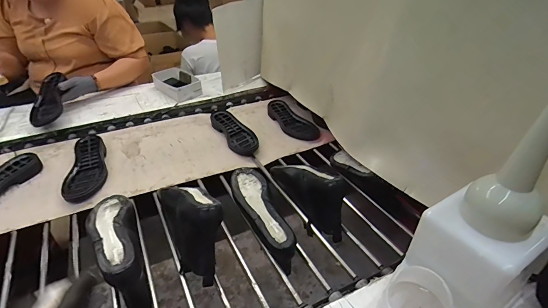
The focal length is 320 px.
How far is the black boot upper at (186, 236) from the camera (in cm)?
61.9
